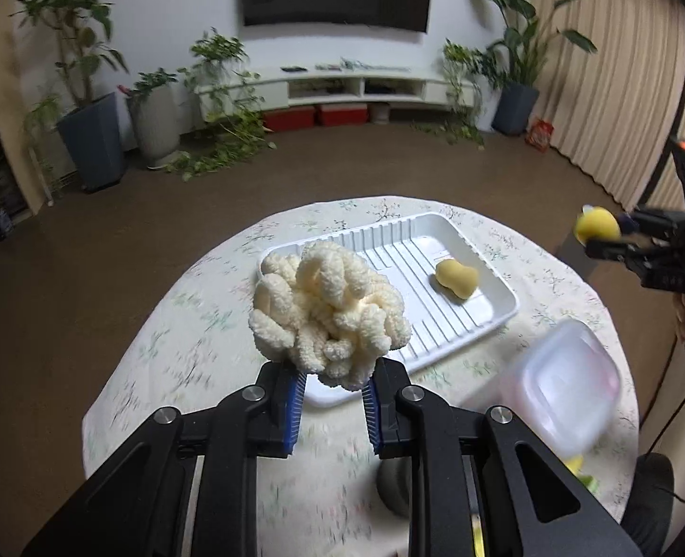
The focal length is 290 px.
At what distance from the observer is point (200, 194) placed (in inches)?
48.80

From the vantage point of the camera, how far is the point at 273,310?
9.2cm

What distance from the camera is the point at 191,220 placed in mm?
1115

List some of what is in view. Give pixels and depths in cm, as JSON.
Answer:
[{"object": "fluffy cream scrunchie", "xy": [328, 311], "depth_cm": 9.3}, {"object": "tabletop", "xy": [201, 330], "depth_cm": 29.5}]

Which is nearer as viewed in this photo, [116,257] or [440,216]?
[440,216]

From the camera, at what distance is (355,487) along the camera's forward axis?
207 mm

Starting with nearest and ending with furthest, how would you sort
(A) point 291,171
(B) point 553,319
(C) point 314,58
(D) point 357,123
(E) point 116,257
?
(B) point 553,319
(E) point 116,257
(A) point 291,171
(C) point 314,58
(D) point 357,123

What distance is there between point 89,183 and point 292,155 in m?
1.291

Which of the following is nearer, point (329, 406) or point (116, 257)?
point (329, 406)

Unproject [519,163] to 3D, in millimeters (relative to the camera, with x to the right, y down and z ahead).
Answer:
(1333, -839, 1770)

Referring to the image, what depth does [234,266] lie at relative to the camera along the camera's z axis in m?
0.359

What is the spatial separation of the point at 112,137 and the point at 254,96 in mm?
892

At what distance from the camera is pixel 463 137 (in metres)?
1.908

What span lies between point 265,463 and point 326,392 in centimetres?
8.8

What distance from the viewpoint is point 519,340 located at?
312 mm

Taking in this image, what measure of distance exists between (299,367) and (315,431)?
0.605 feet

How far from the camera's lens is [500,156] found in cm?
178.1

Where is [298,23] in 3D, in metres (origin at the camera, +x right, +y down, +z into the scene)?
(-0.261, -1.614, 1.314)
